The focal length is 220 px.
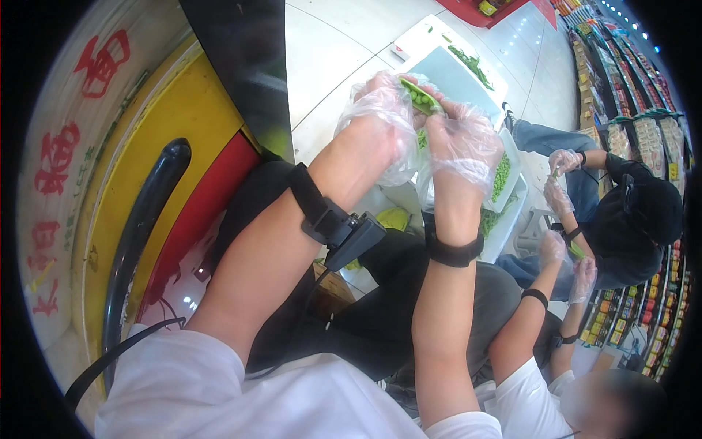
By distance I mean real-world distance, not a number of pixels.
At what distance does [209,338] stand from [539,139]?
1221mm

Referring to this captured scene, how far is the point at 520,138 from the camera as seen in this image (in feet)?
2.598

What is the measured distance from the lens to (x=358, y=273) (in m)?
0.827

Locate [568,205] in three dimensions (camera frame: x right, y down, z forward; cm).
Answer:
(68.0, -4.9, 48.2)

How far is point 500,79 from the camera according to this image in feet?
2.945

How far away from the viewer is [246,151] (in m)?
0.208

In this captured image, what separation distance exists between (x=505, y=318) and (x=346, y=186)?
1.242 ft

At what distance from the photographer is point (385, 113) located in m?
0.152

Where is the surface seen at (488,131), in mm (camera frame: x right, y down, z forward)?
(118, -80, 166)

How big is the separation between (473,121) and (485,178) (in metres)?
0.054

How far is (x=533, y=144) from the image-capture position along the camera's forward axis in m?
0.766

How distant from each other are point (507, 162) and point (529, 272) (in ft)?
1.484

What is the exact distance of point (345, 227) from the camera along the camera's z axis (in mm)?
219

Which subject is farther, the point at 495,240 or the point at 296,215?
the point at 495,240

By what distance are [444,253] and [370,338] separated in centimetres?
21.9

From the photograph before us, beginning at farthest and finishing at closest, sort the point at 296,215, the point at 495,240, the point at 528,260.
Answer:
the point at 495,240 > the point at 528,260 > the point at 296,215

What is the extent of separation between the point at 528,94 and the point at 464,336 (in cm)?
160.7

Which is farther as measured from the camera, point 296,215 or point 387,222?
point 387,222

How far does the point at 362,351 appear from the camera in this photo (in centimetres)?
33.2

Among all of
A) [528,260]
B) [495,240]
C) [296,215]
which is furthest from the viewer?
[495,240]

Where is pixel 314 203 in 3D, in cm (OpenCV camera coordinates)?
(-3.6, -1.4, 18.6)

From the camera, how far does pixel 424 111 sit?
0.230 meters
